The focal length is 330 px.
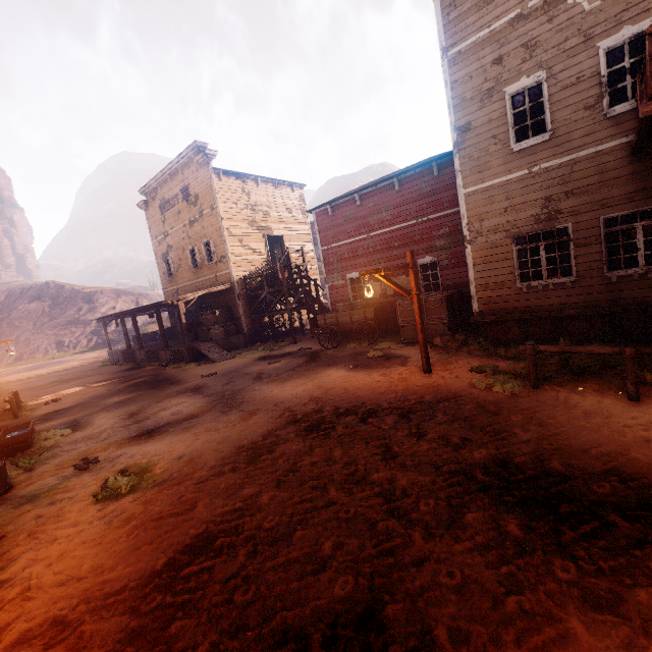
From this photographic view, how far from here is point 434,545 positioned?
3371 mm

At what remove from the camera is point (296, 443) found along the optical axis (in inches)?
245

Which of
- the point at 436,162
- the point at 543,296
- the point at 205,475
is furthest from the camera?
the point at 436,162

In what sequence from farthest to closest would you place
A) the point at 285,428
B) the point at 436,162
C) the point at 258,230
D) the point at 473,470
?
the point at 258,230
the point at 436,162
the point at 285,428
the point at 473,470

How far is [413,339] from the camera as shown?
13258 mm

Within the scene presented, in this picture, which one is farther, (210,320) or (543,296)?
(210,320)

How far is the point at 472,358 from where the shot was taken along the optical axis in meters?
9.73

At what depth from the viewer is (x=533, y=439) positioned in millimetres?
4945

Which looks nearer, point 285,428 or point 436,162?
point 285,428

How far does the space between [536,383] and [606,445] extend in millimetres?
2305

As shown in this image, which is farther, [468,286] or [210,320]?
[210,320]

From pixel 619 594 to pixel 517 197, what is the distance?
9508 millimetres

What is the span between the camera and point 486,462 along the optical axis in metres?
4.61

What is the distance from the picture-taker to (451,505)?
3891 millimetres

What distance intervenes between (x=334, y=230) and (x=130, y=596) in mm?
16086

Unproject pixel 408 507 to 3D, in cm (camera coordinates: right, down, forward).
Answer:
(100, 222, 398)

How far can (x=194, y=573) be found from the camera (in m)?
3.58

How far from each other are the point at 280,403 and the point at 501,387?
5.31 m

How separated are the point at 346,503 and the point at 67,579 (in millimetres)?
3390

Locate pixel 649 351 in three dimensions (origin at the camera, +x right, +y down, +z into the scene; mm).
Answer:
(5321, 427, 5363)

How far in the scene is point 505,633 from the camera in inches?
97.0

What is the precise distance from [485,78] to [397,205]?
19.1 ft

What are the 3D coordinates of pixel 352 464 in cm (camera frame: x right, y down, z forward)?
(43, 219, 518)
